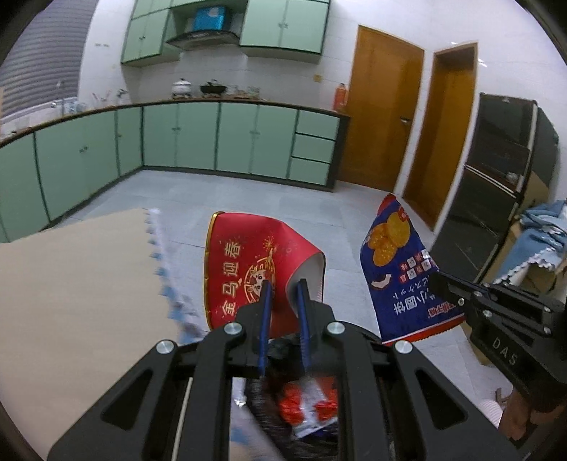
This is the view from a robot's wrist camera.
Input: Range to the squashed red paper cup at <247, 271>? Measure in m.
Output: 0.15
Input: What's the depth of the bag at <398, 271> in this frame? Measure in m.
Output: 0.18
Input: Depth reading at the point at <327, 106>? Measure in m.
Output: 2.26
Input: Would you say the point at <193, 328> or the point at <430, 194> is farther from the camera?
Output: point at <430, 194>
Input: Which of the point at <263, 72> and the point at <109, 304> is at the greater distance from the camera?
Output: point at <263, 72>
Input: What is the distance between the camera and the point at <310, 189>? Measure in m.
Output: 2.20
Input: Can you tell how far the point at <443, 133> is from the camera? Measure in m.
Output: 1.92
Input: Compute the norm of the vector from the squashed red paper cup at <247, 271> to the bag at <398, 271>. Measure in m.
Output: 0.13
